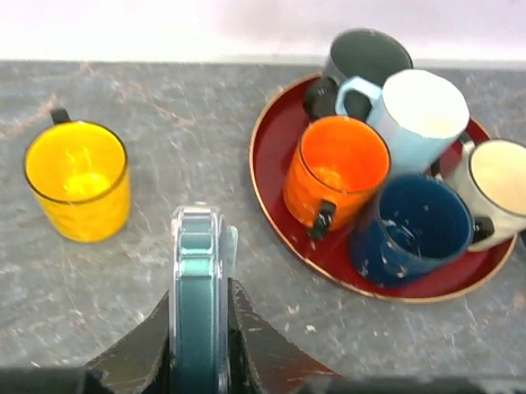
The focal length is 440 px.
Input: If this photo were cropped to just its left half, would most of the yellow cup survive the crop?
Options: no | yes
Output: yes
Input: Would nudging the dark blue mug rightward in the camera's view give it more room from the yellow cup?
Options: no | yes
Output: yes
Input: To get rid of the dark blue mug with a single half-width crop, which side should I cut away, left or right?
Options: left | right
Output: right
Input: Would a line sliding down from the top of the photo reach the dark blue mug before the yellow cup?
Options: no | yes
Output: no
